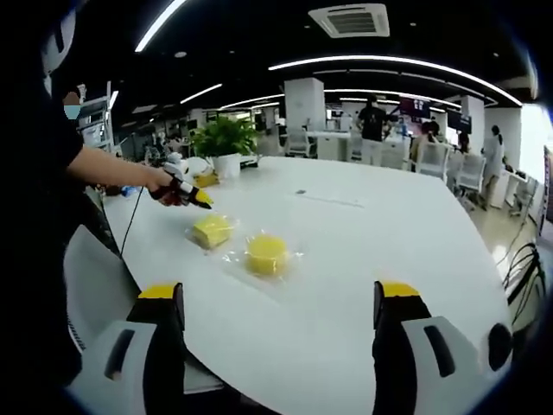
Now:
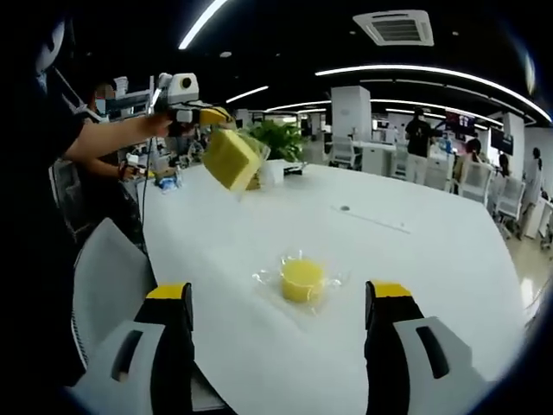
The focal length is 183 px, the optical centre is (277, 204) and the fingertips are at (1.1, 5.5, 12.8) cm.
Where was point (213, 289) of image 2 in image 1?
[189, 275]
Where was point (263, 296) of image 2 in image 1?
[233, 274]
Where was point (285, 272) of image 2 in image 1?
[250, 249]
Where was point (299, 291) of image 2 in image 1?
[265, 264]
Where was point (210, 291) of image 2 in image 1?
[186, 278]
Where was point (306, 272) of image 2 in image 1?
[269, 246]
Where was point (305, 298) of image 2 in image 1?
[272, 270]
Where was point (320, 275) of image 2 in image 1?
[282, 248]
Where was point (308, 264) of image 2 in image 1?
[270, 239]
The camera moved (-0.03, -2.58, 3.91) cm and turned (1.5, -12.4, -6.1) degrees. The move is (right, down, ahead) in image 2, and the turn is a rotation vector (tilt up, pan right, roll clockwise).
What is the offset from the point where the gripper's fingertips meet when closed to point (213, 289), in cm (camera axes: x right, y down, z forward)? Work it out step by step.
In image 1: (189, 275)
Lens distortion: too large to triangulate
Depth: about 31.7 cm
Right of the camera: about -12.6 cm
Down from the camera: about 16.7 cm
From the fingertips = (right, down, depth) - fingertips = (-12.6, 16.7, 31.7) - (1.1, 5.5, 12.8) = (-13.7, 11.2, 18.9) cm
Would the fingertips close on that exact spot? no
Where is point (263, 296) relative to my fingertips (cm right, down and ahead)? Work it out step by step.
In image 1: (233, 274)
Lens distortion: too large to triangulate
Depth: about 30.0 cm
Right of the camera: about -2.7 cm
Down from the camera: about 16.7 cm
From the fingertips = (right, down, depth) - fingertips = (-2.7, 16.7, 30.0) - (1.1, 5.5, 12.8) = (-3.8, 11.2, 17.2) cm
Would the fingertips close on that exact spot? no
